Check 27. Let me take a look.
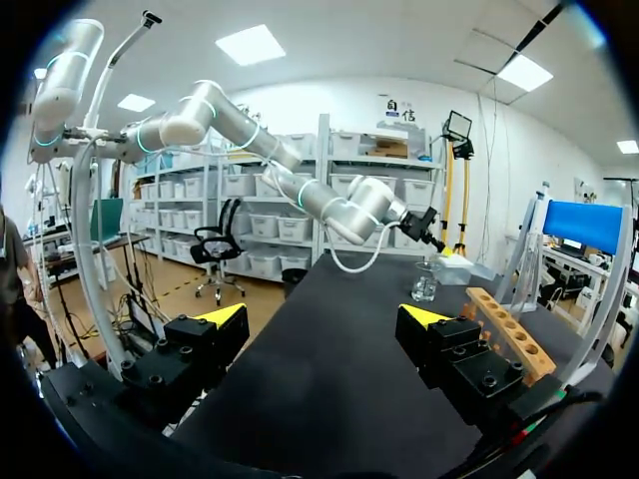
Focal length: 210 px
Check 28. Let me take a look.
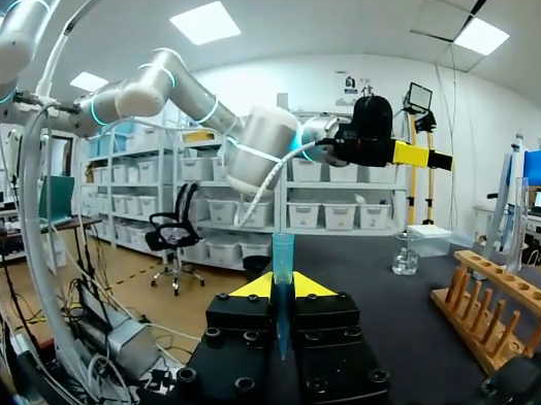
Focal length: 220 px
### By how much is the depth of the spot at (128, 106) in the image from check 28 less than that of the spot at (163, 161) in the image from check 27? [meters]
2.00 meters

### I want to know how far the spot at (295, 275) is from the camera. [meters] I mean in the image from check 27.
approx. 1.96 meters

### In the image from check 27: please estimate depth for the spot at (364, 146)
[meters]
approx. 2.14 meters

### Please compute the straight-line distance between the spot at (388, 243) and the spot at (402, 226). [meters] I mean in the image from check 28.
approx. 1.58 meters

